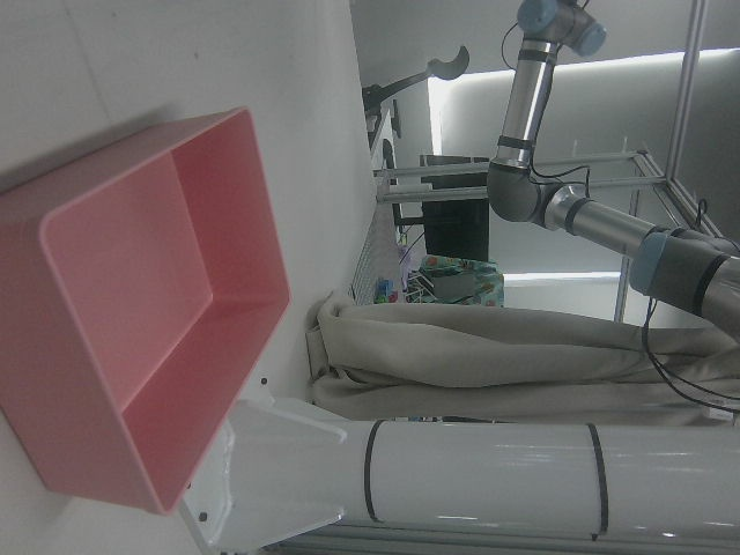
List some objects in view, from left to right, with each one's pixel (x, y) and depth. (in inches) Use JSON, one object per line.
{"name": "pink plastic box", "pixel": [143, 281], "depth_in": 21.1}
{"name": "beige cloth", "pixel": [369, 362], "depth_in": 39.1}
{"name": "metal frame", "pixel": [678, 202], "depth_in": 59.4}

